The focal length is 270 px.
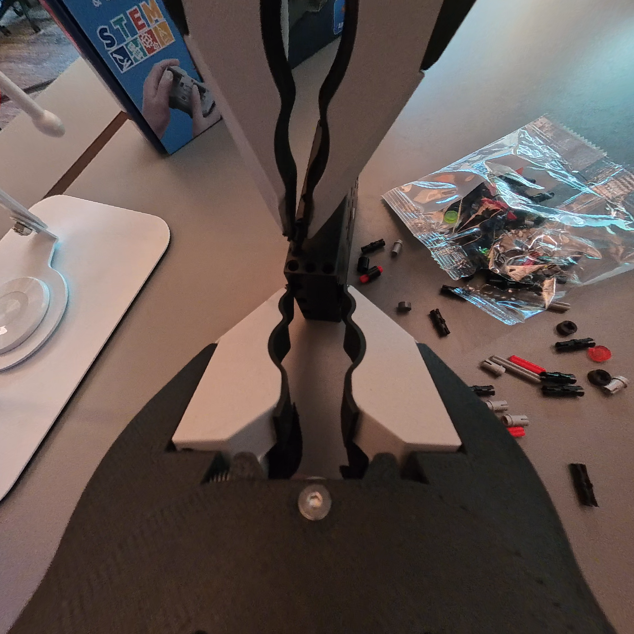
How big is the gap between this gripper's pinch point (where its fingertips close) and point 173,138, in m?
0.224

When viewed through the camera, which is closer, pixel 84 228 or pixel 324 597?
pixel 324 597

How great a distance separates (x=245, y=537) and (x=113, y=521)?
2.7cm

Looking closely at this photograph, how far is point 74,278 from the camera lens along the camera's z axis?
210mm

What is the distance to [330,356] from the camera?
160mm

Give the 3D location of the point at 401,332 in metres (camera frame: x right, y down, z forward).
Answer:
(0.031, 0.006, 0.099)

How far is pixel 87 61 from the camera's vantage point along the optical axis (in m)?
0.193

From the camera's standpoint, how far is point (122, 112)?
11.85 inches

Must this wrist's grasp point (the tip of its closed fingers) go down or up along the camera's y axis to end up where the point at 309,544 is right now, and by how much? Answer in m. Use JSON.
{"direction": "down", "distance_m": 0.053}

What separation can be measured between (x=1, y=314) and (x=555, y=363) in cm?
36.4

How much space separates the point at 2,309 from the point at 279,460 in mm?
235

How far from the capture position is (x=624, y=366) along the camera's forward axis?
0.443 feet

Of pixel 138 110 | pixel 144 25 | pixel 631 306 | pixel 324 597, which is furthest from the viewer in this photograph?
pixel 138 110

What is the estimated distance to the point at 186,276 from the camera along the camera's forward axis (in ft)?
0.654

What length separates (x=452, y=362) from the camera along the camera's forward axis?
14.8 cm

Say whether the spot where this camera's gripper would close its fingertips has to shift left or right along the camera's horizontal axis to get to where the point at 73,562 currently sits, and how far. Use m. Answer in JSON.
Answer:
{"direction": "left", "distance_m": 0.041}

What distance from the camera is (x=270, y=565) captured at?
4.2cm

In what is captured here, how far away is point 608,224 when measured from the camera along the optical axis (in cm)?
15.4

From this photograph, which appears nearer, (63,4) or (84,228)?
(63,4)

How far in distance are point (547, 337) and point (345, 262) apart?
118 mm

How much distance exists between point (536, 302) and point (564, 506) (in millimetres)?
94

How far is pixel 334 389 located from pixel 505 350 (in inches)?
3.81

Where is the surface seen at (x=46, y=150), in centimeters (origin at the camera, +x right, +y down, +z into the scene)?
(-30.0, -18.5, 29.5)

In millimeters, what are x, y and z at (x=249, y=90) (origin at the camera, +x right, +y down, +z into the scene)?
(-18, -61, 72)

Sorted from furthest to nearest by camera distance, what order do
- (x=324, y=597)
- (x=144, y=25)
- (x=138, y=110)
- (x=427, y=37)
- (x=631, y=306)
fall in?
(x=138, y=110) > (x=144, y=25) > (x=631, y=306) > (x=427, y=37) > (x=324, y=597)

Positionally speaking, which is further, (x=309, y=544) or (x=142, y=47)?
(x=142, y=47)

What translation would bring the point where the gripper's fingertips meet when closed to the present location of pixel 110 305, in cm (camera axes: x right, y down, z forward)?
(-15.2, 0.7, 4.4)
